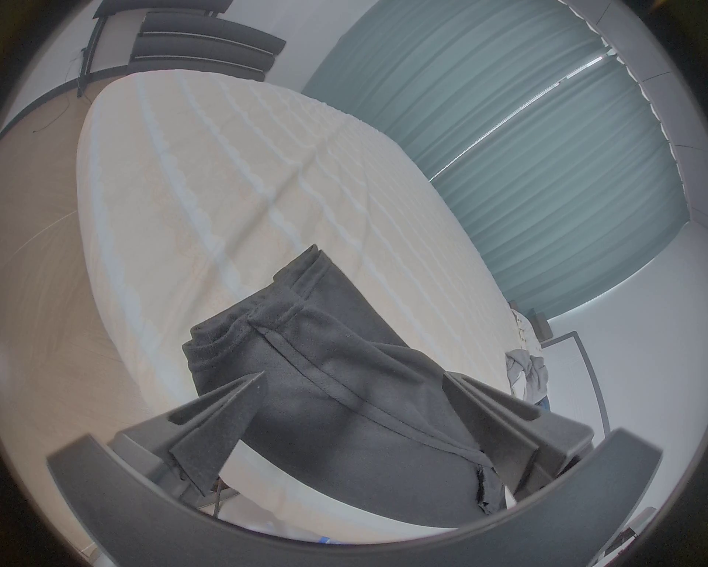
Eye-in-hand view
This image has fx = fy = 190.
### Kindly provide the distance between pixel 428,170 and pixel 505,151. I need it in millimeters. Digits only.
610

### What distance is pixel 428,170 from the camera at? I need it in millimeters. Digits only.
1312

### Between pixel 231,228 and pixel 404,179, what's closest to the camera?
pixel 231,228

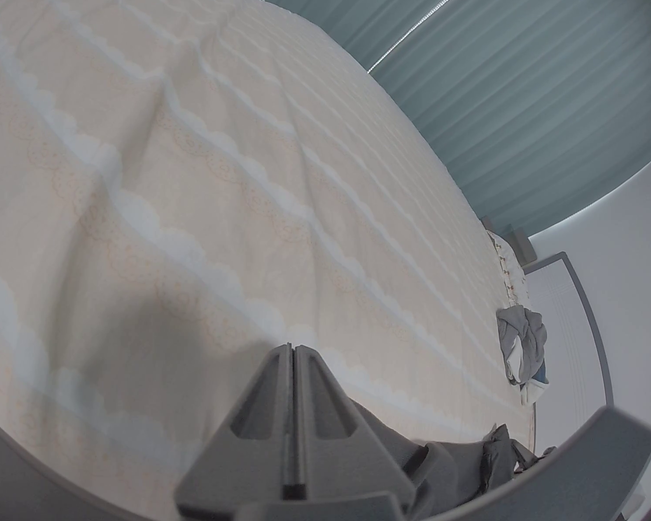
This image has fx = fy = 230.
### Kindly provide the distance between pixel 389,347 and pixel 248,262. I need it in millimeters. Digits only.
137

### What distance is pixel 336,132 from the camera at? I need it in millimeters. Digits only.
267

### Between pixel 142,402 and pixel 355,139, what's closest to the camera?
pixel 142,402

